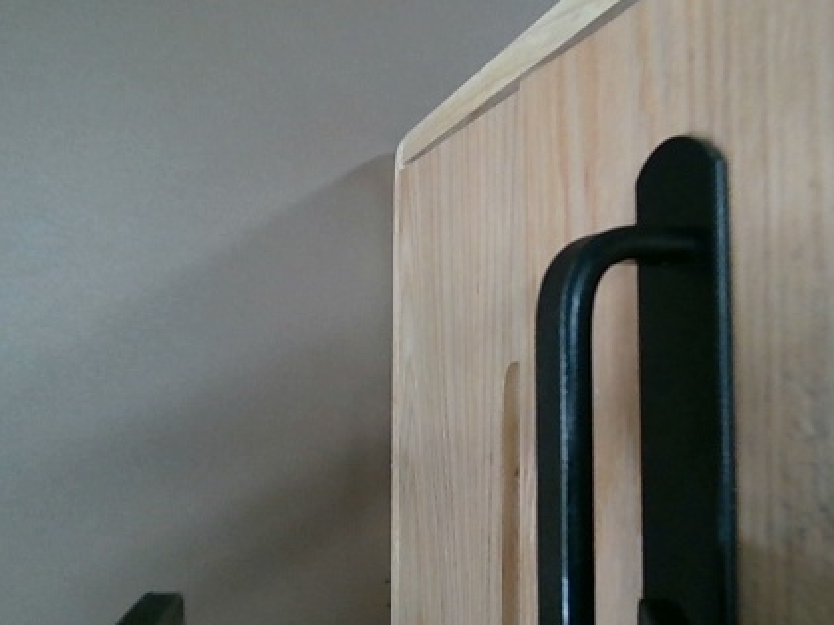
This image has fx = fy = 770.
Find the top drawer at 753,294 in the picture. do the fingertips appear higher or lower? Lower
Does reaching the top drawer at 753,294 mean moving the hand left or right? Right
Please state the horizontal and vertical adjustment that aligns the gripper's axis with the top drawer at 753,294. Right 0.073 meters and up 0.058 meters
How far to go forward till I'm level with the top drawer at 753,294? ~0.005 meters
